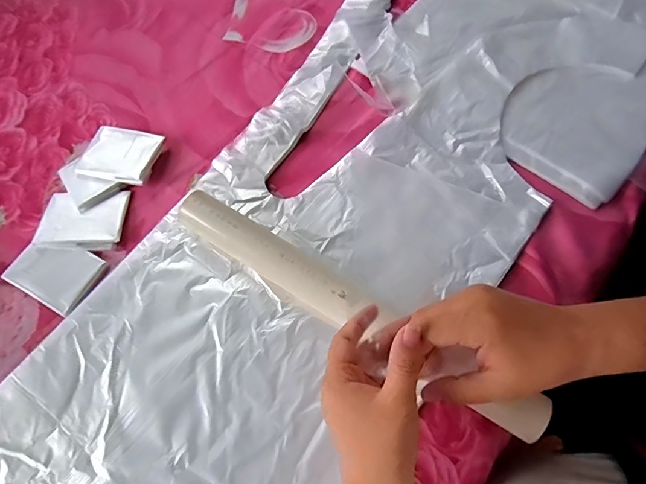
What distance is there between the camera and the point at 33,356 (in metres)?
0.38

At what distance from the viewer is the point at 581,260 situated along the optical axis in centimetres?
39.6

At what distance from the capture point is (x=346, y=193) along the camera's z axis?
423 millimetres

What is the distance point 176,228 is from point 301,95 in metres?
0.20

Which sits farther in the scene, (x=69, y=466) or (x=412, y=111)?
(x=412, y=111)

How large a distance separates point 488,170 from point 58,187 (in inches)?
18.14

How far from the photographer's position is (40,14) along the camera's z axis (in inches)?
21.53

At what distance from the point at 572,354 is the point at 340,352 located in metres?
0.15

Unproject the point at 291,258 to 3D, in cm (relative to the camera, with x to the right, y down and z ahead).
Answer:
(-2.8, 1.5, 36.5)

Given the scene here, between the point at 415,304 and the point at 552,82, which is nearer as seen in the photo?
the point at 415,304

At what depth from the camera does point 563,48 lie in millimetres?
470

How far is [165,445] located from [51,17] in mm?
559

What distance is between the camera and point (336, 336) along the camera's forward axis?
11.79 inches

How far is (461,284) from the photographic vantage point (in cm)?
38.6

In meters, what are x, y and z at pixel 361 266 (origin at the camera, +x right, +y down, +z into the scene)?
(0.037, 0.024, 0.397)

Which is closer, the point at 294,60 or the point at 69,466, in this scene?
the point at 69,466

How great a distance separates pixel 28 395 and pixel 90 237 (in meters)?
0.15

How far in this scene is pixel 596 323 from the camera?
268 mm

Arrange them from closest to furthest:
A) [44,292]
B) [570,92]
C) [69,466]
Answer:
[69,466], [44,292], [570,92]

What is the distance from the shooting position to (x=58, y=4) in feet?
1.82

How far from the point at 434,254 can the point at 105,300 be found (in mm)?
320

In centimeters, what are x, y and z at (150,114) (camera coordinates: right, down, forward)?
(-20.2, -14.9, 48.1)

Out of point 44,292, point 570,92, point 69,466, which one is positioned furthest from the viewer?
point 570,92
